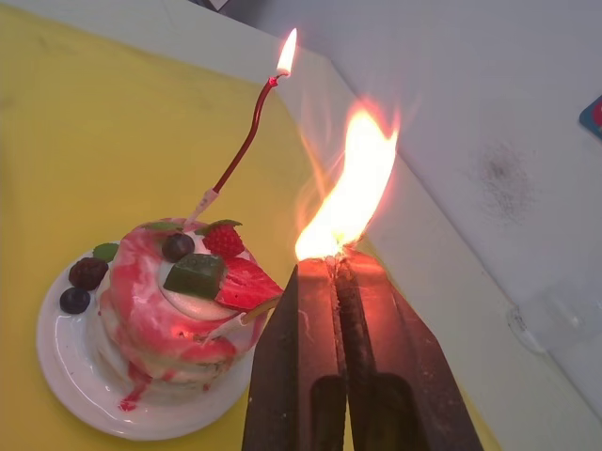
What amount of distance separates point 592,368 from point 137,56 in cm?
68.5

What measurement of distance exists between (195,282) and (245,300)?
0.024 m

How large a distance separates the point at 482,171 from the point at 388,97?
0.243m

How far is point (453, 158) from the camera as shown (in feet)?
2.066

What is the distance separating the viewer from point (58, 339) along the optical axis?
18.2 centimetres

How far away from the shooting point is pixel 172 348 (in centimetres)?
15.9

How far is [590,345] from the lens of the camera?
0.483 metres

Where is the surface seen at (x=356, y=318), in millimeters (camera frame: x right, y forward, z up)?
(11, 70, -18)

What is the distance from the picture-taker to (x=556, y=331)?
0.471 metres

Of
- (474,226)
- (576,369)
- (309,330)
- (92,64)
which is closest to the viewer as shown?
(309,330)

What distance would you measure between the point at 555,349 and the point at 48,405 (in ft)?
1.875

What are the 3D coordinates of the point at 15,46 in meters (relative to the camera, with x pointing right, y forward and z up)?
(-0.240, 0.306, 0.151)

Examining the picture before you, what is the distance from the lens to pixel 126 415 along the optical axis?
17.8cm

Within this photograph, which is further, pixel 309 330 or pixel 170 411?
pixel 170 411

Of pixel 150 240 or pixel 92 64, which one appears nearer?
pixel 150 240

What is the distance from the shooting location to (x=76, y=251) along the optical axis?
22.1cm

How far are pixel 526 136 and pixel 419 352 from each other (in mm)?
607

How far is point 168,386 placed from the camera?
0.597 ft

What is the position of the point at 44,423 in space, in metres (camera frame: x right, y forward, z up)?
(-0.114, 0.163, -0.089)

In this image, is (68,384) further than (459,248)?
No

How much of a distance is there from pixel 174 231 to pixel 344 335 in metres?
0.128

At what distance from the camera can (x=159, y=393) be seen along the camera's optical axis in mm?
183

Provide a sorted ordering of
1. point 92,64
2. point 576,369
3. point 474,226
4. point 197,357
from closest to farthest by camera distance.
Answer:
point 197,357 → point 92,64 → point 576,369 → point 474,226
